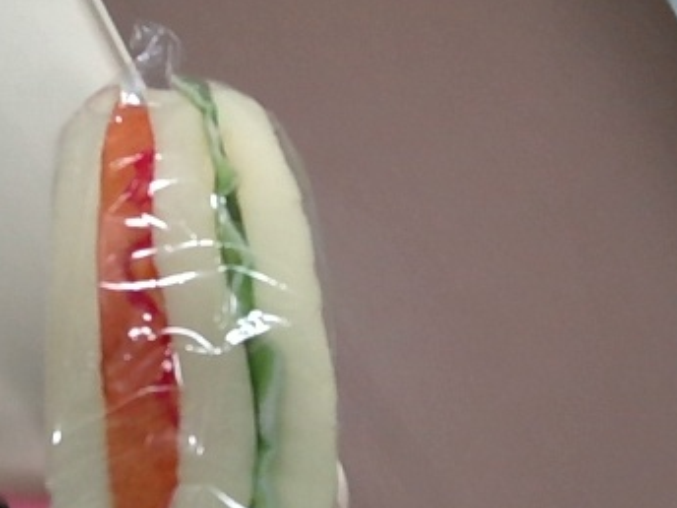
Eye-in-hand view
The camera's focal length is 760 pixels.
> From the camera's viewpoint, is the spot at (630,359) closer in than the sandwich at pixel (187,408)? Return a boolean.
False
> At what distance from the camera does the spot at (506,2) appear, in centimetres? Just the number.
37.1
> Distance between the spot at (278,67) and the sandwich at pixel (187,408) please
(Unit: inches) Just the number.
9.7
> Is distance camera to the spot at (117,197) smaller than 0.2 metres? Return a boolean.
True
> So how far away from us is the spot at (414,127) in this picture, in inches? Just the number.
14.1
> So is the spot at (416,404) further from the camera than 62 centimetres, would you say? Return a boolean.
False
